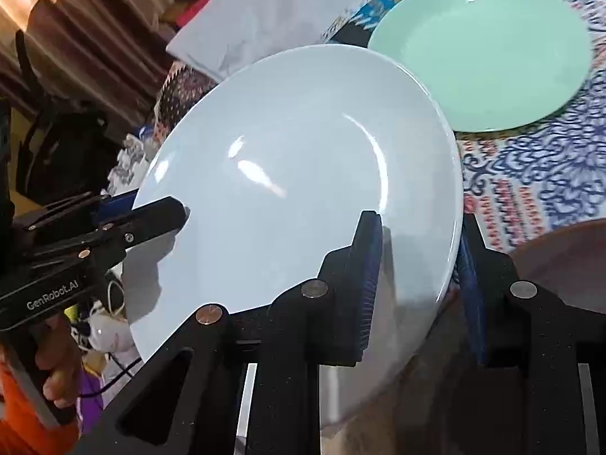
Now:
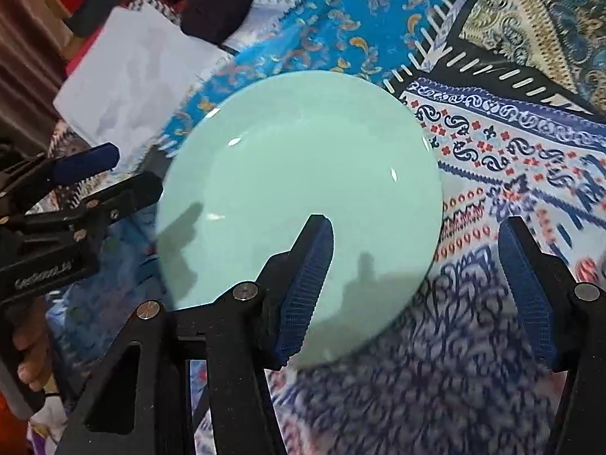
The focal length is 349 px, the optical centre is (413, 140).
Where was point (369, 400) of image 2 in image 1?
[567, 145]
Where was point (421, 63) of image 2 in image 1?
out of view
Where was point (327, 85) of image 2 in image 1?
out of view
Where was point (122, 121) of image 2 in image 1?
[248, 57]
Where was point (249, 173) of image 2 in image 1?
[444, 32]
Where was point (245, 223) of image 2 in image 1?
[447, 59]
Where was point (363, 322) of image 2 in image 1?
[555, 97]
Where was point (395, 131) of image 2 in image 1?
[551, 4]
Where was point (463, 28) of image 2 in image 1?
out of view
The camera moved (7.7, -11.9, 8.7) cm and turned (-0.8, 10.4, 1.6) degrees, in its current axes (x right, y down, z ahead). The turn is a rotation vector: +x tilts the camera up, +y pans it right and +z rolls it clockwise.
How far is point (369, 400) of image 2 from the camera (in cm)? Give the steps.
Match in image 1: (567, 145)
Lens distortion: too large to triangulate
Depth ≈ 12.6 cm
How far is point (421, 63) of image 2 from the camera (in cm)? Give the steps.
Match in image 1: out of view, so can't triangulate
Depth ≈ 23.1 cm
